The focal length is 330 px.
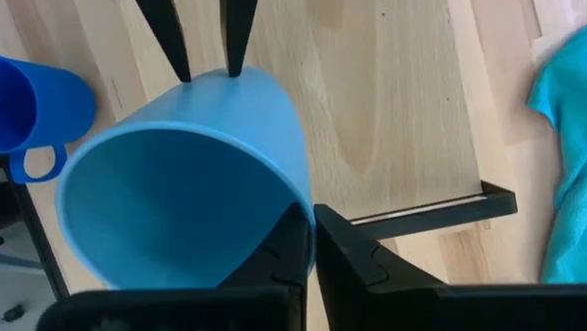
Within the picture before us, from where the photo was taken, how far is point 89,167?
0.095 m

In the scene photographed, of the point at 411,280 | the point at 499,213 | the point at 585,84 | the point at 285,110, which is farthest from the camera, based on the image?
the point at 585,84

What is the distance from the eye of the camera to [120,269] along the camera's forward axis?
107 millimetres

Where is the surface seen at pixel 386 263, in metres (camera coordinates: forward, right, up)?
(0.069, 0.019, -0.020)

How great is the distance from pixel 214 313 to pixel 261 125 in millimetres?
64

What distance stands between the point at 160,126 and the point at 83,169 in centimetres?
3.6

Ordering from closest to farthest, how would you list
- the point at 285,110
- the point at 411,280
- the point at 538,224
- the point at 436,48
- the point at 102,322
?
the point at 102,322 < the point at 411,280 < the point at 285,110 < the point at 436,48 < the point at 538,224

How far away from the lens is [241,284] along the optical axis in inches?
2.32

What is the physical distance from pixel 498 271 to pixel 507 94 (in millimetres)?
187

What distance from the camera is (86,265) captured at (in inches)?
3.91

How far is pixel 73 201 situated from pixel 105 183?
0.014m

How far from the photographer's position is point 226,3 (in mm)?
105

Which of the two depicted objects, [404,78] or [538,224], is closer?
[404,78]

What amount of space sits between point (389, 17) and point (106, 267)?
191 mm

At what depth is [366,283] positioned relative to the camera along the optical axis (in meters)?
0.062

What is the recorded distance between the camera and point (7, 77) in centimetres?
30.4

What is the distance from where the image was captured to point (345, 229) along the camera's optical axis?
86mm

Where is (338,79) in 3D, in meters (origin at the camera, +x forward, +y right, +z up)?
(0.200, 0.027, 0.053)

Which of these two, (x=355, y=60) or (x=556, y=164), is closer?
(x=355, y=60)

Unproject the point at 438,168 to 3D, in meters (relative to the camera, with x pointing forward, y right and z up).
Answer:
(0.202, 0.089, -0.001)

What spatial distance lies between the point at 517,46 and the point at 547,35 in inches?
1.12

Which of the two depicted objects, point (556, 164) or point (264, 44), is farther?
point (556, 164)

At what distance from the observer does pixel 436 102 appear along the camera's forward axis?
0.648ft
